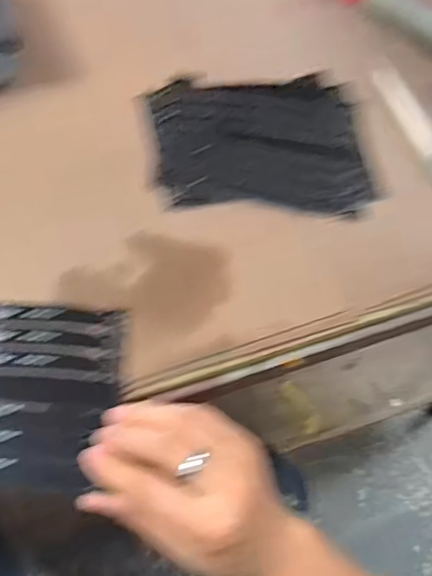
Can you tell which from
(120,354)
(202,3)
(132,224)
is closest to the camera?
(120,354)

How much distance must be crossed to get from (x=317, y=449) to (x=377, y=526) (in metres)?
0.176

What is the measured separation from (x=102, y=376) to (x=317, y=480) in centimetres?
85.4

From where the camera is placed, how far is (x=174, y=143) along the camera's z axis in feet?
1.427

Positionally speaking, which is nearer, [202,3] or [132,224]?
[132,224]

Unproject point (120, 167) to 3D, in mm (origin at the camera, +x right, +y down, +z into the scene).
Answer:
(-76, -91, 417)

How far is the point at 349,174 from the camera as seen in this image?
445 millimetres

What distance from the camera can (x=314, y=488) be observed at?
1.073m

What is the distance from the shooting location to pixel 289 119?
464 millimetres

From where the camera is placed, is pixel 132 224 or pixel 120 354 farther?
pixel 132 224

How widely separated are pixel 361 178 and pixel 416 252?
0.303ft

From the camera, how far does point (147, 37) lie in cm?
51.7

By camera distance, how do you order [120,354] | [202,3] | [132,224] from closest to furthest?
1. [120,354]
2. [132,224]
3. [202,3]

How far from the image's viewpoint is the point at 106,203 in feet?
1.305

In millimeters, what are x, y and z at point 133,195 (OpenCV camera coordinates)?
(-64, -68, 404)

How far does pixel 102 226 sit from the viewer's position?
15.23 inches

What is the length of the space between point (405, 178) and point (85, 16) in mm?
320

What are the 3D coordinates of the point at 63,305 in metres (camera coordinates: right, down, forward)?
(-0.103, 0.012, 0.350)

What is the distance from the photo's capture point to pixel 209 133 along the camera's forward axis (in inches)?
17.50

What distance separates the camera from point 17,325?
0.335m

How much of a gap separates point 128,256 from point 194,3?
1.011 feet

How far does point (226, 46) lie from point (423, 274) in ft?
0.886
